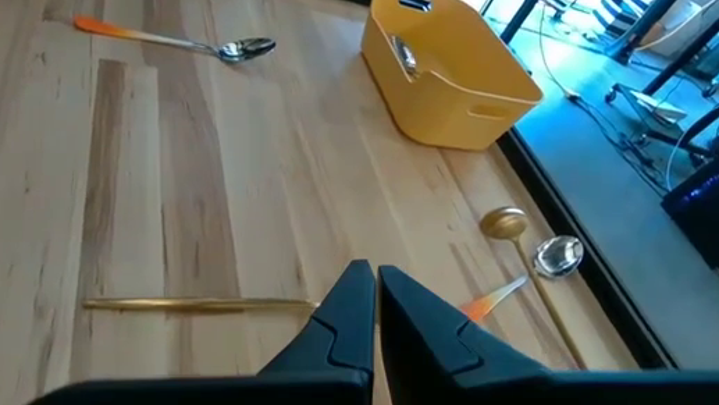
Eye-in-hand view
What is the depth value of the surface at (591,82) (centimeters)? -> 347.7 centimeters.
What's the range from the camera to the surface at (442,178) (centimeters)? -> 43.7 centimeters.
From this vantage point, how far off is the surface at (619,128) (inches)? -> 121.4 inches.
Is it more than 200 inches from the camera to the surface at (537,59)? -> No.
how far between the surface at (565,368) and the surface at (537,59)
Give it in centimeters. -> 344.5 centimeters.
